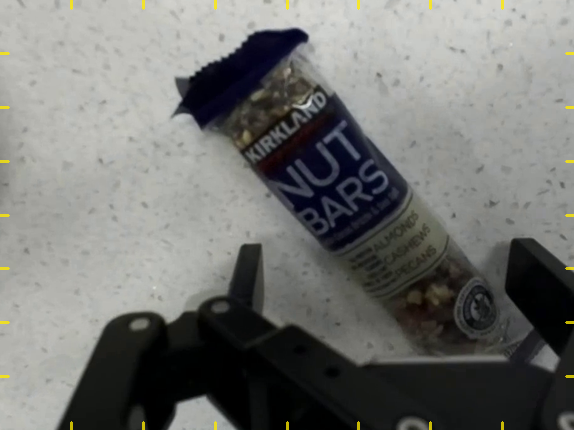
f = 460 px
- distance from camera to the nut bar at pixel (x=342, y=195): 5.6 inches
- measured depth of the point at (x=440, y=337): 6.4 inches
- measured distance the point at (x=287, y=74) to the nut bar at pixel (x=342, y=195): 1.6 inches
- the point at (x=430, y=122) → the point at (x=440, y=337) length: 3.0 inches
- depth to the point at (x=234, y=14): 5.6 inches
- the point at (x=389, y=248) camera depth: 5.9 inches
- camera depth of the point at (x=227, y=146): 6.2 inches
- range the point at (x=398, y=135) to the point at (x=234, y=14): 2.5 inches
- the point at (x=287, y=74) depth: 5.3 inches
